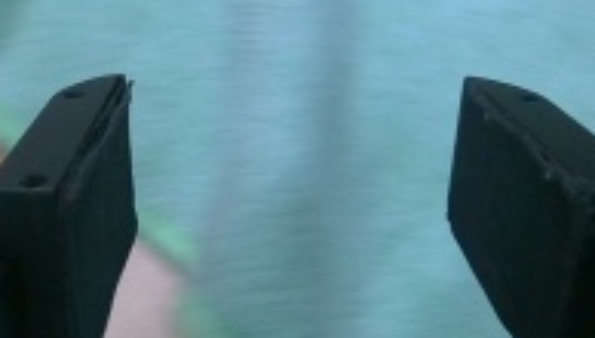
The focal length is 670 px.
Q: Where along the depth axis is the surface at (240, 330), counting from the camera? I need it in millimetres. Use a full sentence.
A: In this image, the depth of the surface at (240, 330) is roughly 154 mm.
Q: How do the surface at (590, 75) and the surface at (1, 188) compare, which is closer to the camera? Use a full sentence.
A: Between the surface at (590, 75) and the surface at (1, 188), the one that comes first in depth is the surface at (1, 188).
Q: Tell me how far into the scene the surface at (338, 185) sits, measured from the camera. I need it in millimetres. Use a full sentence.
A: Looking through the camera, the surface at (338, 185) is about 168 mm away.
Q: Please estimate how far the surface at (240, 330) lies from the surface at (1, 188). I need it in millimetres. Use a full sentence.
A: The distance from the surface at (240, 330) to the surface at (1, 188) is 90 mm.
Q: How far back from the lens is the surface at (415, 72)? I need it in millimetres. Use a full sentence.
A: The z-distance from the camera to the surface at (415, 72) is 181 mm.
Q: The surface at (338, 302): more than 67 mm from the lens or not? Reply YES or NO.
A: YES
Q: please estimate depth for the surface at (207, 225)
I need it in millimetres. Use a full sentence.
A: The camera is separated from the surface at (207, 225) by 162 mm.
